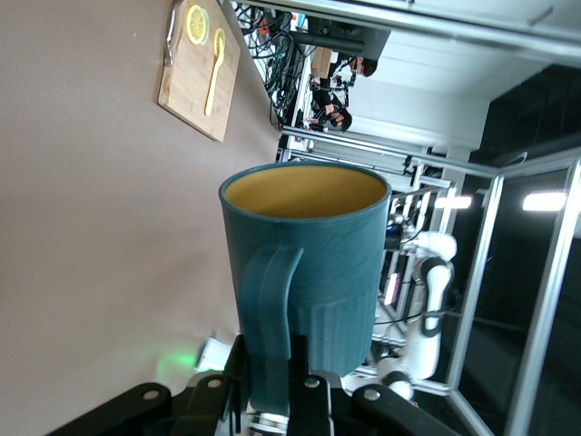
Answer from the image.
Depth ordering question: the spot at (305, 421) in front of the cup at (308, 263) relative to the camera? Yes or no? Yes
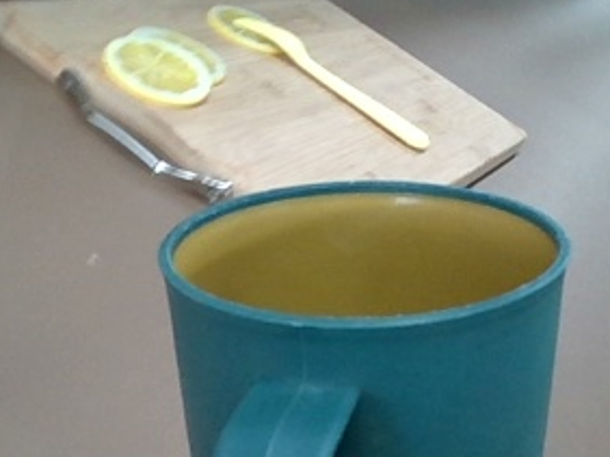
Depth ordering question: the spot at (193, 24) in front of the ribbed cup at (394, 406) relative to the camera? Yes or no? No
